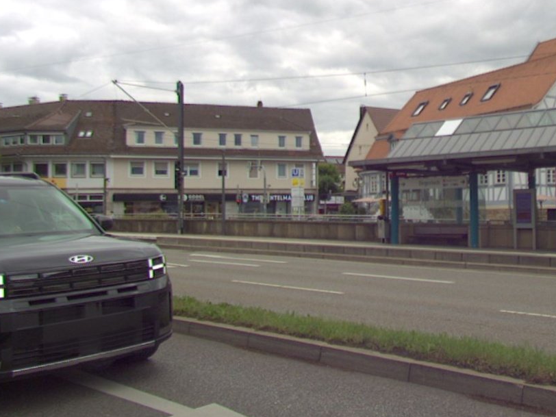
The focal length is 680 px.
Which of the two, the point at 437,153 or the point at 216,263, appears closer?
the point at 216,263

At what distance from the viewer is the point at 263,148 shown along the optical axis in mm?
69785

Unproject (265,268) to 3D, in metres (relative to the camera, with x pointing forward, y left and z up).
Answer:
(18.01, 0.28, -1.50)

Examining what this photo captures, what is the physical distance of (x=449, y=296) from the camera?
35.8 feet

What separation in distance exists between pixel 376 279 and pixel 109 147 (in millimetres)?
56039

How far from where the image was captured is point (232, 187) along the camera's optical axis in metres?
68.9

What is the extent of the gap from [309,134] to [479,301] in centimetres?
6088

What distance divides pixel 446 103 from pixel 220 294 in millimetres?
42878

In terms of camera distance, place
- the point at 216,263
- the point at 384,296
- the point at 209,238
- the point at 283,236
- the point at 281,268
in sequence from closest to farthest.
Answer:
the point at 384,296 < the point at 281,268 < the point at 216,263 < the point at 283,236 < the point at 209,238

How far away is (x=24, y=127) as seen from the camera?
70.2 m

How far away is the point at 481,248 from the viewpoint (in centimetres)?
2327

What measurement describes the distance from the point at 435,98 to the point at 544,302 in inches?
1807

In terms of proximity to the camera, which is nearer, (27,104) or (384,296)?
(384,296)

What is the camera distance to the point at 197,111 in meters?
73.1

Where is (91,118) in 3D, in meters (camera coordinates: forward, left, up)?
(70.61, 17.89, 8.68)

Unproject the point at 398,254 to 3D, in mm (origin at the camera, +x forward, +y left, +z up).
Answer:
(22846, -4072, -1511)

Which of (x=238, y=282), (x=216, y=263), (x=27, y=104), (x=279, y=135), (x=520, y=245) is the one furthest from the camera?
(x=27, y=104)

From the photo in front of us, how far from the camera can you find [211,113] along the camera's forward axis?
73351 mm

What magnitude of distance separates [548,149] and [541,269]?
527cm

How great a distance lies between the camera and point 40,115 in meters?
72.9

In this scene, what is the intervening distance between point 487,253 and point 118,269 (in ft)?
58.7

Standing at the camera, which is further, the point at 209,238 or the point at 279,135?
the point at 279,135

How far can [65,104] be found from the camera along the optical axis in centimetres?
7193
